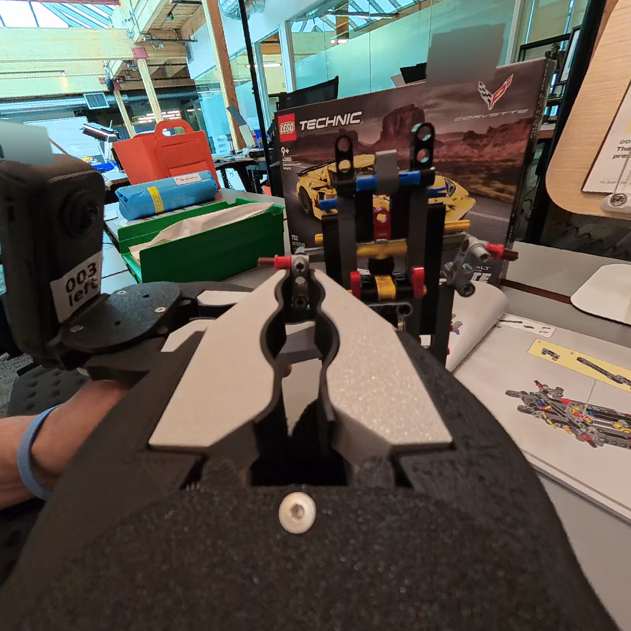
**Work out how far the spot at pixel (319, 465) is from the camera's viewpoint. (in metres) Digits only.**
0.250

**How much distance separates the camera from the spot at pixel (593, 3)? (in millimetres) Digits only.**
971

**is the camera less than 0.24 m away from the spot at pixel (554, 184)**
No

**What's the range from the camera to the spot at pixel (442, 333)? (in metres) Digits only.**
0.167

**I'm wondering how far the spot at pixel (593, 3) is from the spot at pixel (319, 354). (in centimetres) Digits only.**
157.8

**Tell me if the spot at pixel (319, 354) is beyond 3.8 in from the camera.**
Yes

